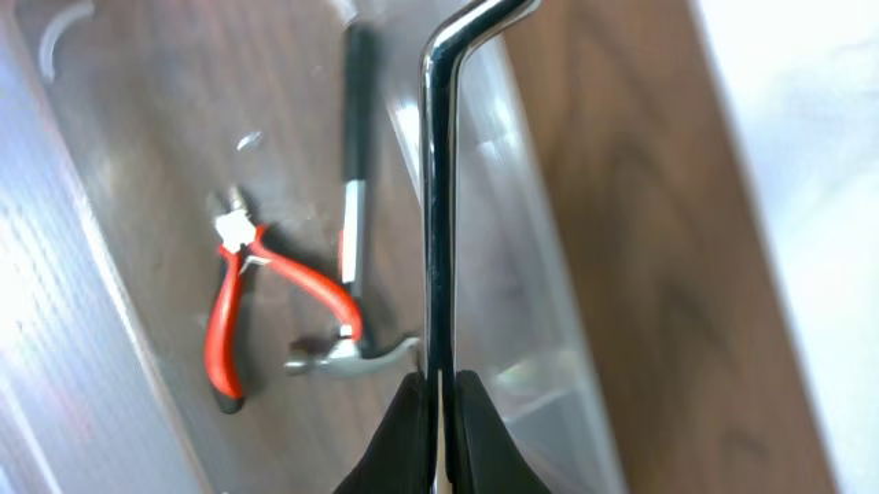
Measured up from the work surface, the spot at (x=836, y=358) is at 2.9cm.
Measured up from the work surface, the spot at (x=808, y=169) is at 4.6cm.
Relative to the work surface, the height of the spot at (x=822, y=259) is 4.0cm.
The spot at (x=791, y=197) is 3.1cm above the work surface.
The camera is 24.9cm above the work surface.
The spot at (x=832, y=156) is 6.2cm above the work surface.
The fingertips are 16.0cm off the work surface.
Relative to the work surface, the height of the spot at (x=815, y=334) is 1.9cm.
